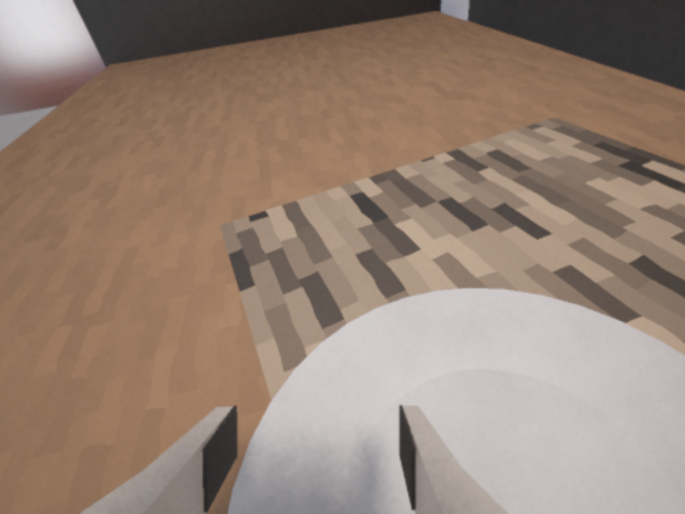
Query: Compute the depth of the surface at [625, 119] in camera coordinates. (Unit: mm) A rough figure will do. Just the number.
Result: 390
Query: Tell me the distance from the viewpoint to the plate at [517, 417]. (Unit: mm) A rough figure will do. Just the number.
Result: 168
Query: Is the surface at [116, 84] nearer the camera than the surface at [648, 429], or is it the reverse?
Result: surface at [648, 429]
